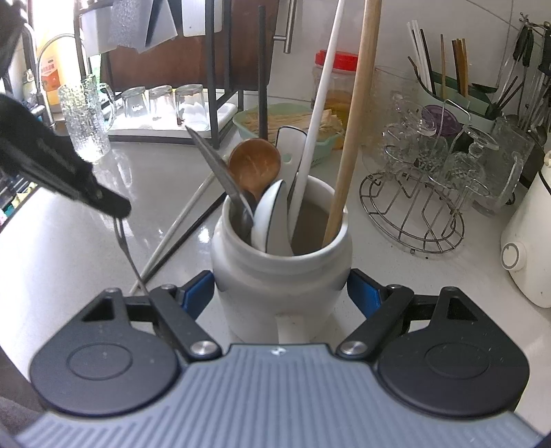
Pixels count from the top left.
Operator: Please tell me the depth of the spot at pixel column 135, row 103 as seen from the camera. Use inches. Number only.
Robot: 17.3
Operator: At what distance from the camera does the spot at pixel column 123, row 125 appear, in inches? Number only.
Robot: 17.6
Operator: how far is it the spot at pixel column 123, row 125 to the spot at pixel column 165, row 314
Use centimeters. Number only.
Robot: 52.7
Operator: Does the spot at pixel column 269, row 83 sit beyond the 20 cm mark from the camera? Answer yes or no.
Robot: yes
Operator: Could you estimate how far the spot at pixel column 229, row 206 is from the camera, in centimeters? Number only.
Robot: 12.1
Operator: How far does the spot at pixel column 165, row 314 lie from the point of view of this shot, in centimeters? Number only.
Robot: 6.9
